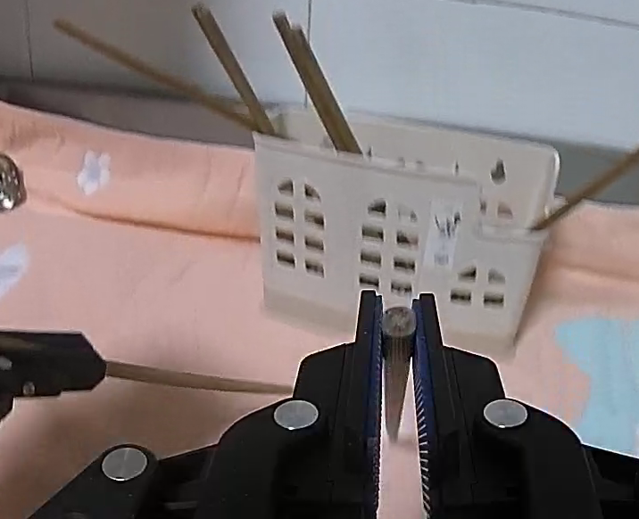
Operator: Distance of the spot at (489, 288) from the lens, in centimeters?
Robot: 34.4
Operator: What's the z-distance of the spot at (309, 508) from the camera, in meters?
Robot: 0.071
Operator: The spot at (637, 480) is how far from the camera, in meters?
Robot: 0.066
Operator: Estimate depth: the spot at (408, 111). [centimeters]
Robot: 44.8
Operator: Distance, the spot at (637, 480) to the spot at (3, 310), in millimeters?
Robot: 448
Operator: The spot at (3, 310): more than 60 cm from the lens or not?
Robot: no
